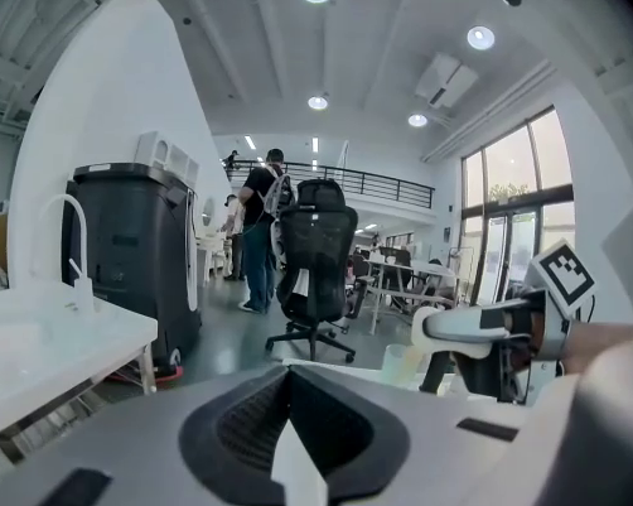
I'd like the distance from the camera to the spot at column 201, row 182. ~110.1 inches
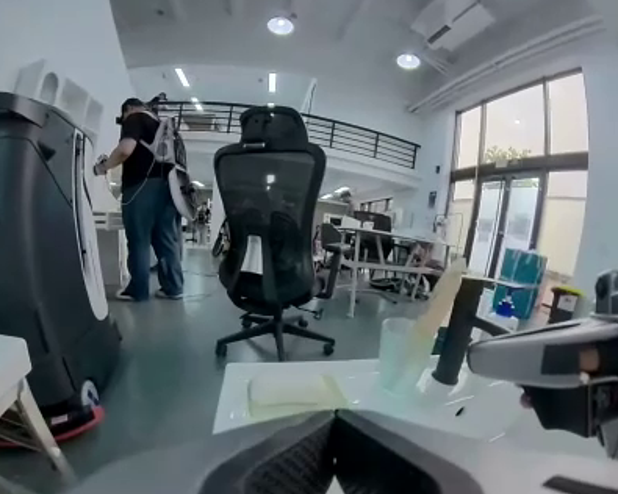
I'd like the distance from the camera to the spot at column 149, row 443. ~19.8 inches
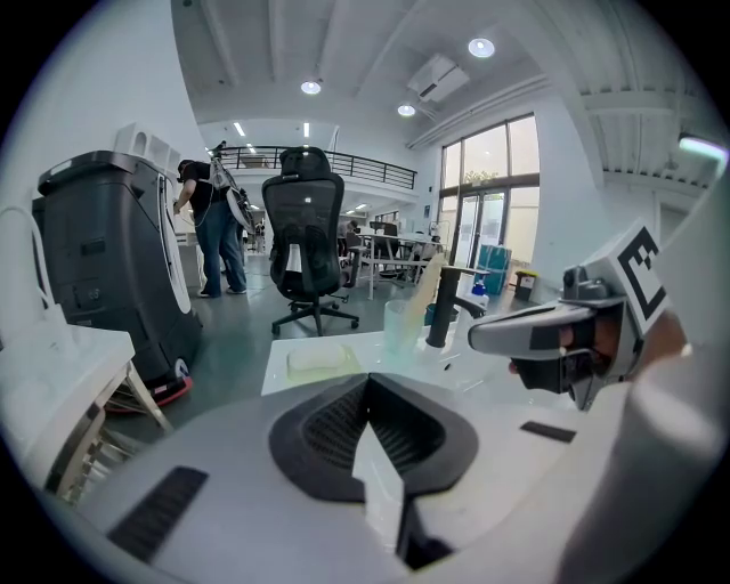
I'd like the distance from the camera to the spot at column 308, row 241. ~35.1 inches
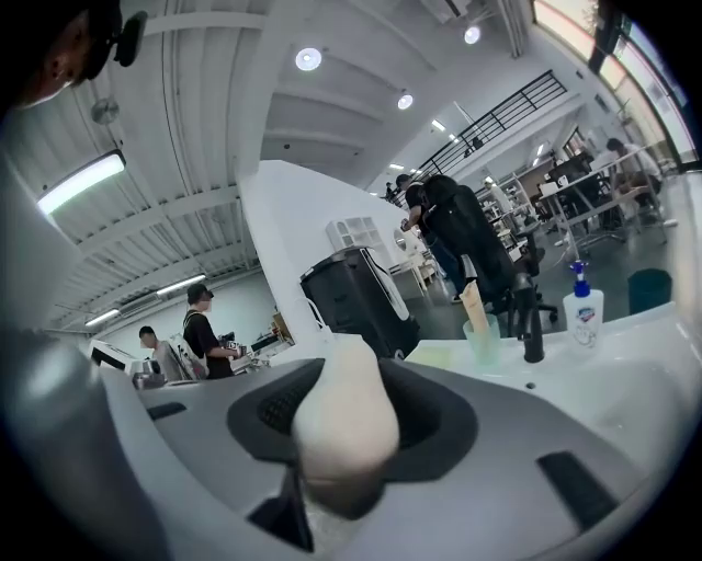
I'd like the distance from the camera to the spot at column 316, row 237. ~104.1 inches
